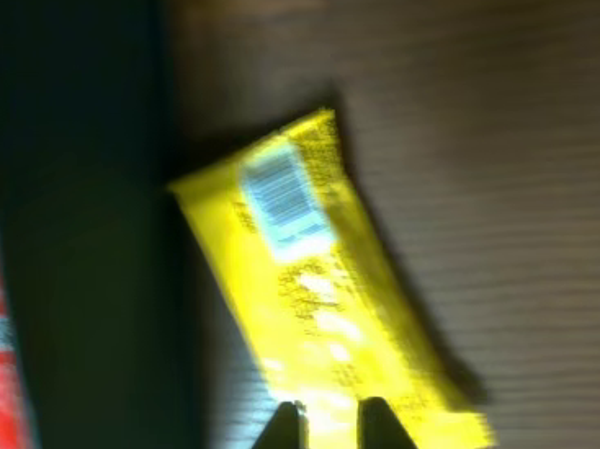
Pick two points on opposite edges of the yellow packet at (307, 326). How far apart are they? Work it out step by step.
Real span ≈ 4.8 cm
Opposite edges: (253, 353), (395, 283)
Span in pixels = sqrt((395 - 253)^2 + (353 - 283)^2) = 158 px
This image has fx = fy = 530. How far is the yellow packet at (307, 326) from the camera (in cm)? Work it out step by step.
Distance from the camera = focal length * real span / span in pixels = 530 * 4.8 / 158 = 16.1 cm
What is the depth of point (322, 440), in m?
0.168
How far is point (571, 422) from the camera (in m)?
0.175
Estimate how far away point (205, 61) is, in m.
0.162
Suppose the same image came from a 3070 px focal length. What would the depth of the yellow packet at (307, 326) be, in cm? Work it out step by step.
Distance from the camera = focal length * real span / span in pixels = 3070 * 4.8 / 158 = 93.3 cm
